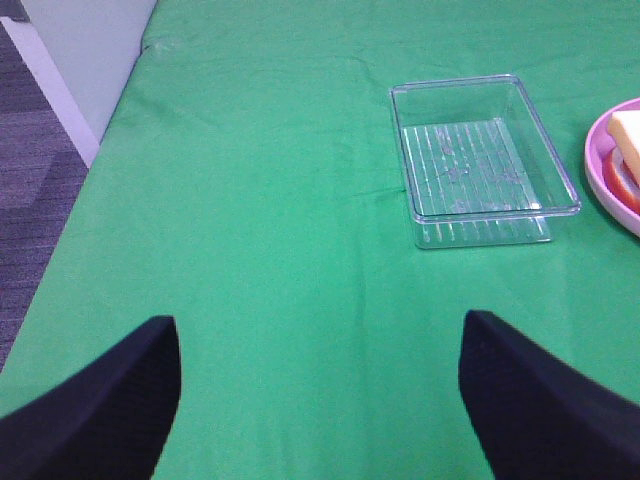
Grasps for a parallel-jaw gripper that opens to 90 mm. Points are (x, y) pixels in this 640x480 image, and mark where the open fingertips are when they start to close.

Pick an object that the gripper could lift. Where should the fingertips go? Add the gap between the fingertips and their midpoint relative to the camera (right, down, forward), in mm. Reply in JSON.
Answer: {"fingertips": [[389, 169], [410, 168]], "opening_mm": 21, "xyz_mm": [81, -49, 488]}

